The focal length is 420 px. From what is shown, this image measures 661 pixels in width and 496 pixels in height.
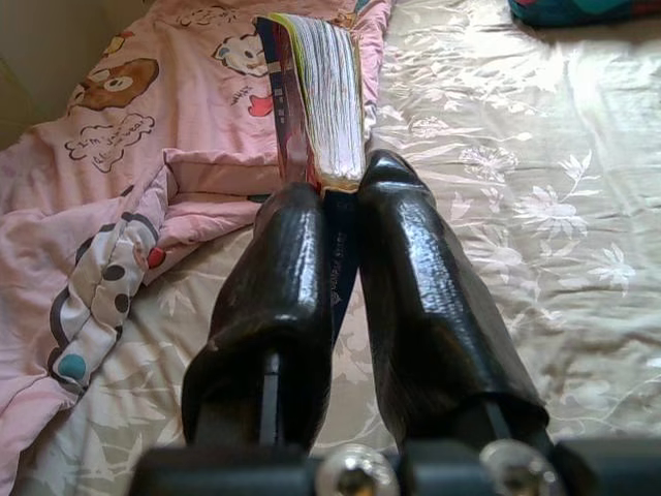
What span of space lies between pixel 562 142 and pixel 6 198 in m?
0.861

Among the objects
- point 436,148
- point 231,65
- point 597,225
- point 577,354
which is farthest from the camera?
point 231,65

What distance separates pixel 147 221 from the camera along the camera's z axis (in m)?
0.496

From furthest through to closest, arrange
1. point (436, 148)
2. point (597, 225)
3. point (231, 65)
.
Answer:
1. point (231, 65)
2. point (436, 148)
3. point (597, 225)

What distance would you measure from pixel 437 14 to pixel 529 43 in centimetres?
24.0

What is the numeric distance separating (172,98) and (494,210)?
0.596 m

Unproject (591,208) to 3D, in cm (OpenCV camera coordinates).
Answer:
(35.4, -4.9, 54.0)

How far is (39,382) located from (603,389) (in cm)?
55.1

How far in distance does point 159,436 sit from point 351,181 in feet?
1.320

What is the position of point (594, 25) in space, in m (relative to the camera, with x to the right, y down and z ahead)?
(0.562, -0.460, 0.844)

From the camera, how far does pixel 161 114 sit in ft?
2.410

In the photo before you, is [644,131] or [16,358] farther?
[644,131]

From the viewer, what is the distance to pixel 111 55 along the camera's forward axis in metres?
0.934

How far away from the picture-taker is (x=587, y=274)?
1.555 ft

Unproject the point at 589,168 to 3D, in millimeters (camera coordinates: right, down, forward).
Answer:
(383, -111, 587)

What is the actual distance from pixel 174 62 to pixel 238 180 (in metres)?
0.451

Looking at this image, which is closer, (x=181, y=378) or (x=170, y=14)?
(x=181, y=378)

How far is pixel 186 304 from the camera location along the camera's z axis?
1.611 ft

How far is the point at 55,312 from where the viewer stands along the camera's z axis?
43.6 centimetres

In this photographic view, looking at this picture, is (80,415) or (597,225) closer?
(80,415)

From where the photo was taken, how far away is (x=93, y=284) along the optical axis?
453 mm

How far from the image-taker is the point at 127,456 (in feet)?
1.264

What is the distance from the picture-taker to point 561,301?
45.5cm
